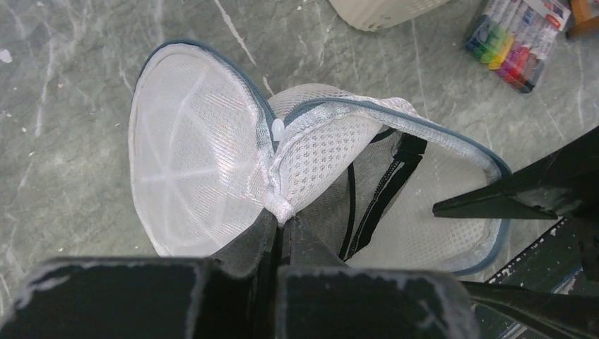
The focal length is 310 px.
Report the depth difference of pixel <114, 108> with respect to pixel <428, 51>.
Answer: -67 millimeters.
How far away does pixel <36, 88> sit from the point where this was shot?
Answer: 254 millimeters.
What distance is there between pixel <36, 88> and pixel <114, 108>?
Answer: 62 millimeters.
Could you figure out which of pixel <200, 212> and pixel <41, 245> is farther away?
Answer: Pixel <41, 245>.
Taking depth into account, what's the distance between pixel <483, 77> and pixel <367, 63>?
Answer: 144 millimeters.
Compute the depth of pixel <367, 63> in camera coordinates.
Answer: 318 millimeters.
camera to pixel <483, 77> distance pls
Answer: 349 millimeters.
